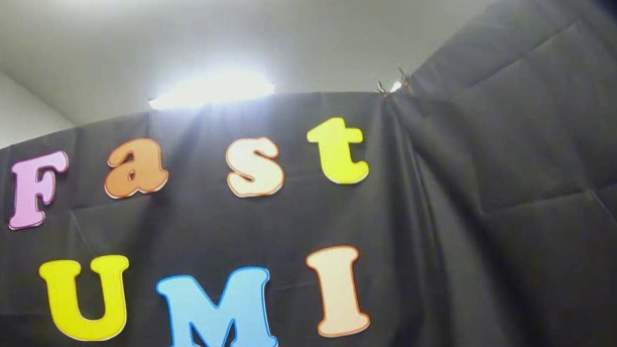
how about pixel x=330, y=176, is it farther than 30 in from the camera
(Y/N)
Y

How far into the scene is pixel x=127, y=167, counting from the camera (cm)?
Around 98.3 cm.

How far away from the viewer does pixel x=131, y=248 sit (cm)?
Around 86.3 cm.

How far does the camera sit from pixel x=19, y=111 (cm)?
198.5 cm or so.

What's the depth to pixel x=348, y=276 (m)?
The camera is 0.955 m from pixel x=348, y=276.

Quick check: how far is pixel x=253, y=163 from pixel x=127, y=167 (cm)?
43.3 cm or so.

